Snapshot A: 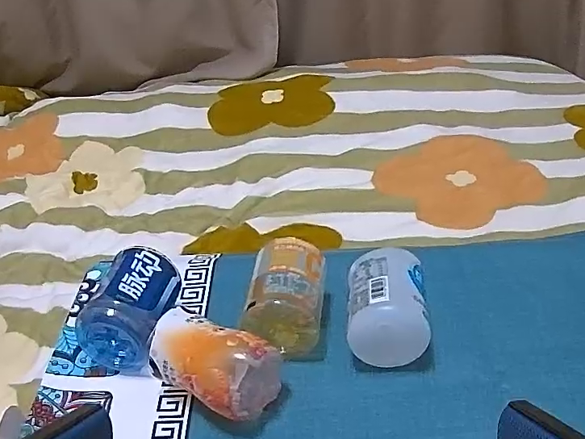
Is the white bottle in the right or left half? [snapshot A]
right
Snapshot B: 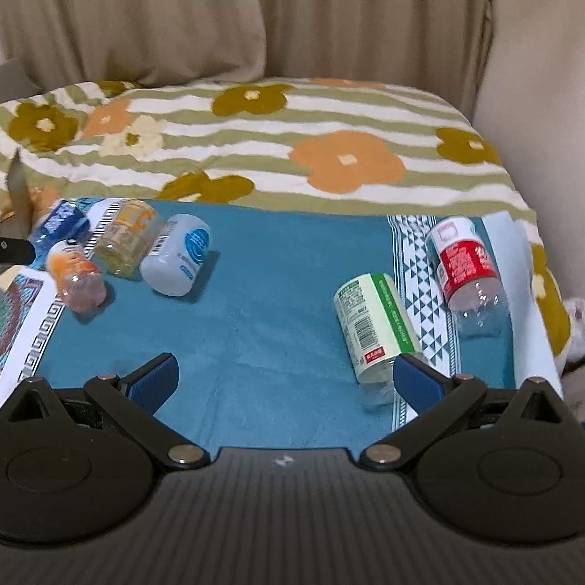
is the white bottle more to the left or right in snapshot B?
left
